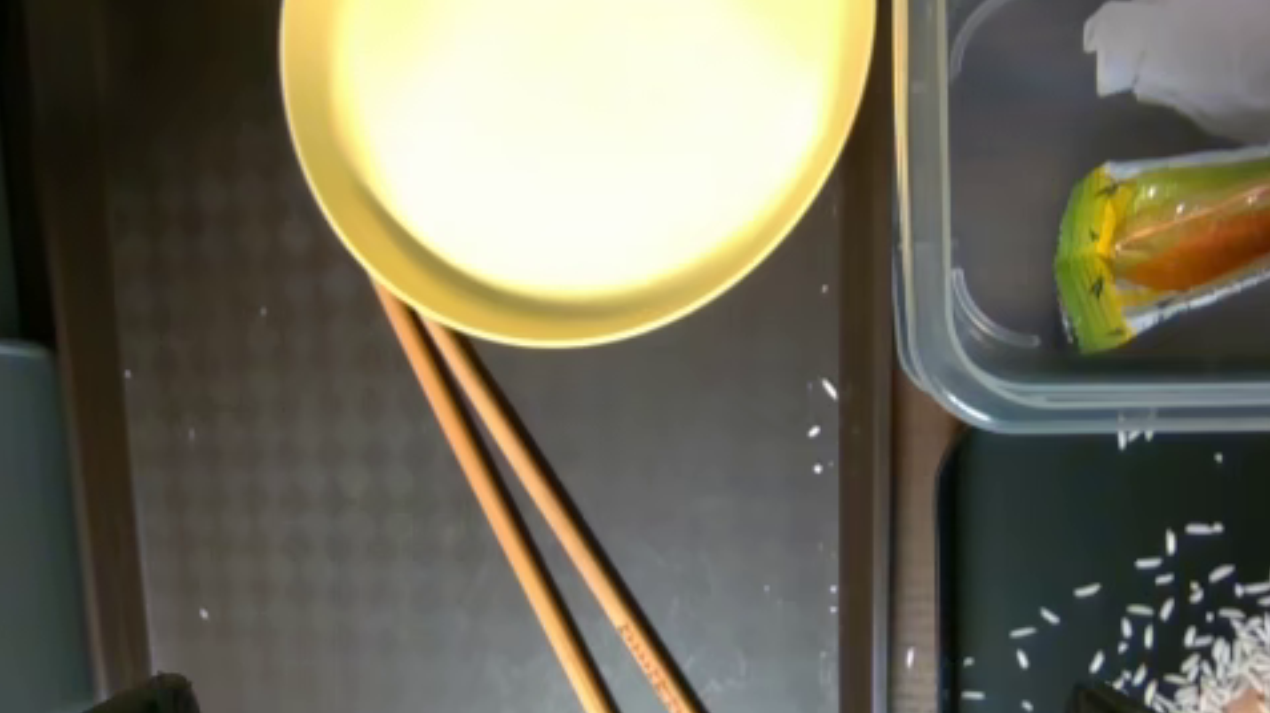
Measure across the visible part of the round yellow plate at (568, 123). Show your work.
Physical span ≈ 17.2 cm
Edge pixels: (299, 155), (834, 155)
Span in pixels = 834 − 299 = 535 px
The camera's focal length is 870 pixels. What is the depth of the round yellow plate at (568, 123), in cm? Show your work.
Depth = focal length × physical span / span in pixels = 870 × 17.2 / 535 = 28.0 cm
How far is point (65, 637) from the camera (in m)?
0.358
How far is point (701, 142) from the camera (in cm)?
26.6
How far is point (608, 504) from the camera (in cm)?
29.1
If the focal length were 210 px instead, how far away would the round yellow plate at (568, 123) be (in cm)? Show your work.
Depth = focal length × physical span / span in pixels = 210 × 17.2 / 535 = 6.8 cm
